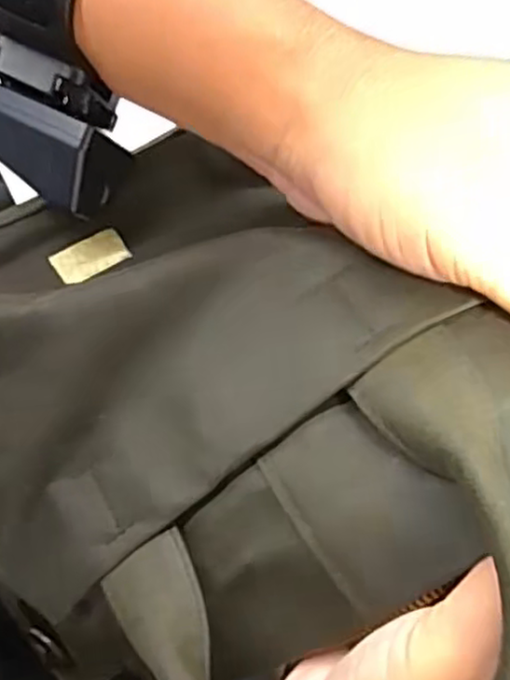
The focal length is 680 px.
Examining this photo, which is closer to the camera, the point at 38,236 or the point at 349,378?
the point at 349,378

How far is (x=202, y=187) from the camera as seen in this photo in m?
0.28

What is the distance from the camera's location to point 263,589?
8.34 inches

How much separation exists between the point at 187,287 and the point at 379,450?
0.09 meters

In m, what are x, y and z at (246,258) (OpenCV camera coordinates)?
(-0.003, -0.025, 0.238)

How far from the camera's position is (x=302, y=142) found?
0.674 ft

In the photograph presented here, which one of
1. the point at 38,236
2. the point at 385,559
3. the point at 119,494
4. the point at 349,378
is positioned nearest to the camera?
the point at 385,559

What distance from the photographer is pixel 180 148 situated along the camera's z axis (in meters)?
0.28

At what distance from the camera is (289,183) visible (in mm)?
228

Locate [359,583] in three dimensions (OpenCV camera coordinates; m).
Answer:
(0.031, 0.074, 0.192)

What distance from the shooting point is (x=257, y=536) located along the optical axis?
209 mm

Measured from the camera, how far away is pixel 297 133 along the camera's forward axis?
20.5cm

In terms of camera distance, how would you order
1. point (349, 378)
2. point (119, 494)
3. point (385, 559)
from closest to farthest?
1. point (385, 559)
2. point (349, 378)
3. point (119, 494)

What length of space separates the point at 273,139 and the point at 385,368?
0.247ft

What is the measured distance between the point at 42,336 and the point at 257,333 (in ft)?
0.24

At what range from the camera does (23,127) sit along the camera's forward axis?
24.6 cm

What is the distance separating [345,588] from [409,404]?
0.06 meters

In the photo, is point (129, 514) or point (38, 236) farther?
point (38, 236)

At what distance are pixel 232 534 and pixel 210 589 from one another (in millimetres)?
23

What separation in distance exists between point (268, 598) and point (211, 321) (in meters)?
0.10

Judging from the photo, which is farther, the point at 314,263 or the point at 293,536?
the point at 314,263

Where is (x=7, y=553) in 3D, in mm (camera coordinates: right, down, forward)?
(-95, 84, 249)

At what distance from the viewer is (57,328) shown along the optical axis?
0.767 ft
